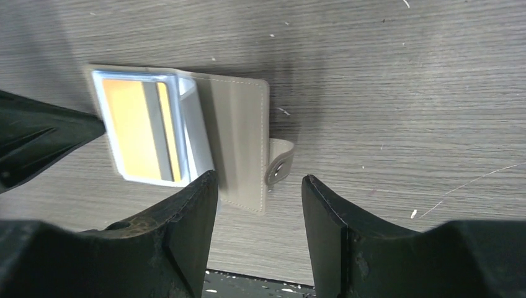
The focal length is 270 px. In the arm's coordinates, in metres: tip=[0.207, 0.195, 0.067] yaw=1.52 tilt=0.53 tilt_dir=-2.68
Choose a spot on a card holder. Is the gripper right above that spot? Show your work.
Card holder: pixel (252, 158)
Going straight down, the gripper lands at: (282, 141)
Gap right in the image ≈ -0.022 m
Gap up in the image ≈ -0.015 m
Image right, in the arm's axes = (cos(yaw), sin(yaw)) = (cos(1.52), sin(1.52)) = (0.051, 0.999)
Image up, in the arm's axes = (-sin(yaw), cos(yaw)) = (-0.999, 0.051)
Move = gap right · image right + gap up · image up = -0.022 · (0.051, 0.999) + (-0.015) · (-0.999, 0.051) = (0.014, -0.023) m
Target = tip + move = (0.207, 0.195) + (0.014, -0.023) = (0.221, 0.172) m
Distance to move = √(0.014² + (-0.023)²) = 0.027 m
Lined up (within 0.02 m)? 0.027 ≥ 0.02, so no
